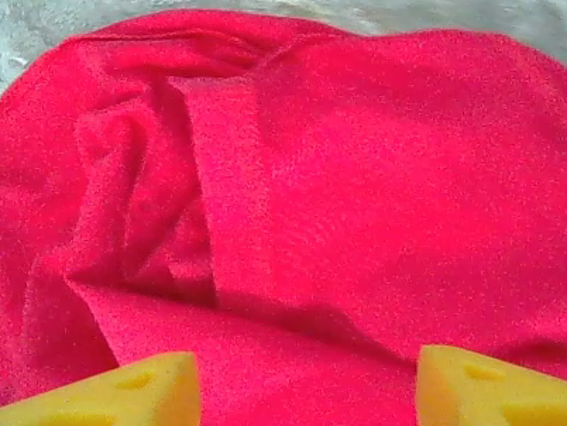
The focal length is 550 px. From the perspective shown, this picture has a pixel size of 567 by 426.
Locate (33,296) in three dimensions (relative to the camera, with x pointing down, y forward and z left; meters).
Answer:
(0.033, 0.228, 0.101)

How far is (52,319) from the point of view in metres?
0.226

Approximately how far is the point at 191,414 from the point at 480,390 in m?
0.046

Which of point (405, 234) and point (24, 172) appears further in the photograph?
point (24, 172)

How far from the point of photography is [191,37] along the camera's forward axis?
218 mm

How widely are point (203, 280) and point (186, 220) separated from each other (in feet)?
0.073

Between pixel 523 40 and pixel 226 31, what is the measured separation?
0.369 ft

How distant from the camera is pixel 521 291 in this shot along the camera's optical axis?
0.177m

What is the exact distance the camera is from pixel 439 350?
0.292 feet

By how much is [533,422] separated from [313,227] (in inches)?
4.77

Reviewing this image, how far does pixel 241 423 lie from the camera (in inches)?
7.54

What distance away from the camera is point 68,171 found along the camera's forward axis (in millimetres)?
236

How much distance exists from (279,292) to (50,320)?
0.097 m

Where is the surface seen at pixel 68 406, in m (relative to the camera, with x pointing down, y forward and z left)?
(0.025, 0.075, 0.028)

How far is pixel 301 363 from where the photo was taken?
0.188m

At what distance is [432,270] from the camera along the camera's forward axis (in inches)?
7.39

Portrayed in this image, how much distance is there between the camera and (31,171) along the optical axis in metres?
0.243

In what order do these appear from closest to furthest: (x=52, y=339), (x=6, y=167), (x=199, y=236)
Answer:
1. (x=199, y=236)
2. (x=52, y=339)
3. (x=6, y=167)

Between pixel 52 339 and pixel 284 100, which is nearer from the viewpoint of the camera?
pixel 284 100

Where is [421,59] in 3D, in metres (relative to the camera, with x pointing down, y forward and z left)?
(-0.054, 0.187, -0.048)

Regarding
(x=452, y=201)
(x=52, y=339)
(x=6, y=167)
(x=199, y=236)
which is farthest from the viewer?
(x=6, y=167)

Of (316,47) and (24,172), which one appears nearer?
(316,47)
